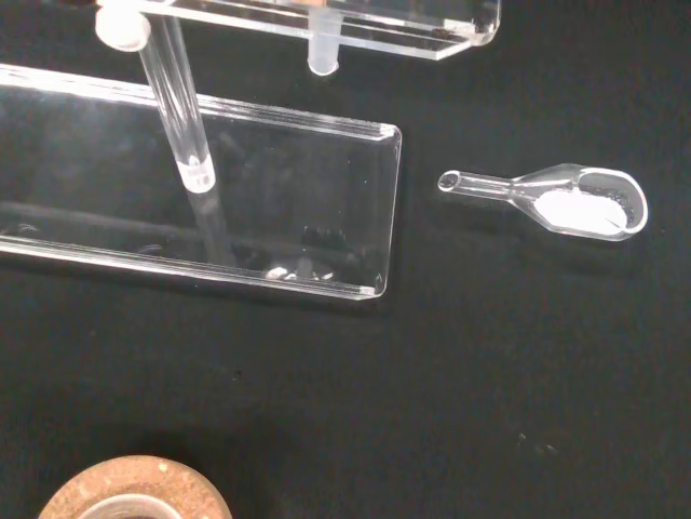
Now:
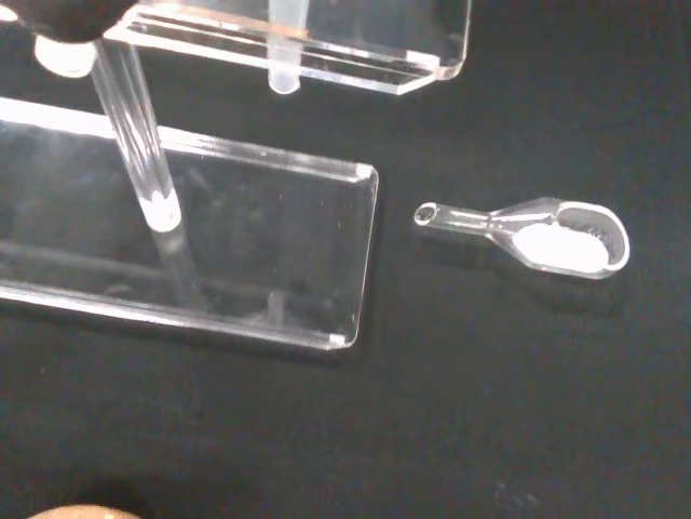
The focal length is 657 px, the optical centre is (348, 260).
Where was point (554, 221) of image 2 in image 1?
[575, 186]
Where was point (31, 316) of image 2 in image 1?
[75, 276]
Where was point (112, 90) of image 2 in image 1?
[155, 60]
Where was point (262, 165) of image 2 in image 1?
[289, 127]
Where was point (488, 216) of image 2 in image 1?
[510, 183]
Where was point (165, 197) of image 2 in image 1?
[201, 160]
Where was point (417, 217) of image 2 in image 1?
[440, 184]
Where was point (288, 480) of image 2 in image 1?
[322, 430]
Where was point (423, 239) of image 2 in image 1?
[447, 203]
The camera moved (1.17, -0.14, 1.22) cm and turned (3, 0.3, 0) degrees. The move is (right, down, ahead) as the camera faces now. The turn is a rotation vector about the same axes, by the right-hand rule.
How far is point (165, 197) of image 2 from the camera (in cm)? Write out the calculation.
In image 1: (201, 160)
Lens distortion: small
Corrected for the turn = (201, 160) rotated by (-3, -0.3, 0) degrees = (198, 195)
Disparity in x = 198 - 165 = 33 px
Pixels from centre = 198 - 348 = -150 px
Depth = (focal length × move right - pixels from centre × move ahead) / disparity = (657 × 1.17 - (-150) × 1.22) / 33 = (768.69 - (-183)) / 33 = 951.69 / 33 = 28.8 cm
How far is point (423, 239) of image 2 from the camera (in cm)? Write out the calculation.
In image 1: (447, 203)
Lens distortion: small
Corrected for the turn = (447, 203) rotated by (-3, -0.3, 0) degrees = (443, 238)
Disparity in x = 443 - 423 = 20 px
Pixels from centre = 443 - 348 = 95 px
Depth = (focal length × move right - pixels from centre × move ahead) / disparity = (657 × 1.17 - 95 × 1.22) / 20 = (768.69 - 115.9) / 20 = 652.79 / 20 = 32.6 cm
